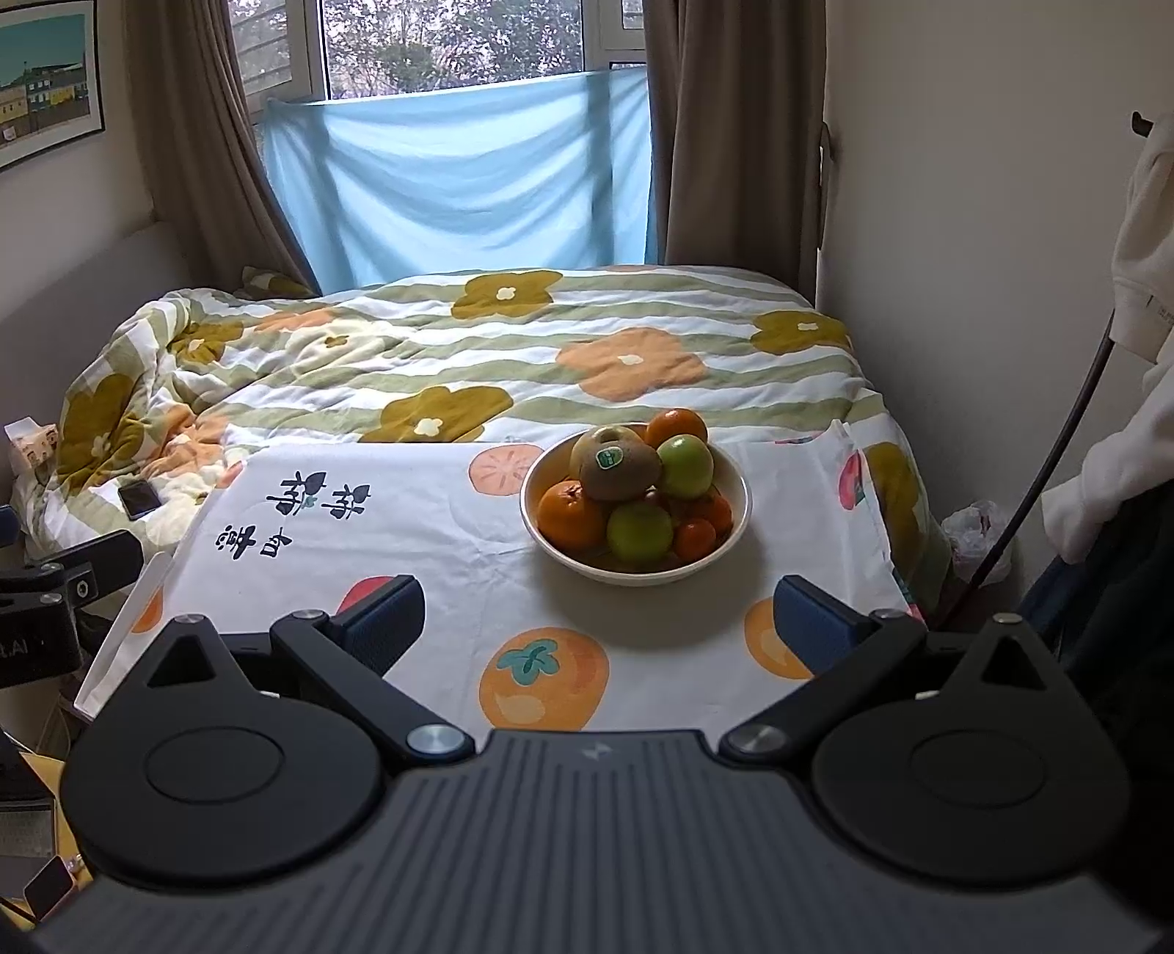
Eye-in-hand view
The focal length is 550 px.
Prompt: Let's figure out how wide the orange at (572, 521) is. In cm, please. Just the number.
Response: 5.9

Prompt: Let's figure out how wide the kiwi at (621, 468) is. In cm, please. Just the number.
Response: 4.6

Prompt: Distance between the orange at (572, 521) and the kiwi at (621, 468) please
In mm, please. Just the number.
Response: 57

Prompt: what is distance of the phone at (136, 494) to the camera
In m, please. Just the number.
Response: 0.798

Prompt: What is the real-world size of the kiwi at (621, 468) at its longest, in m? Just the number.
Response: 0.064

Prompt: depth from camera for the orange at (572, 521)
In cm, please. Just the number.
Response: 42.5

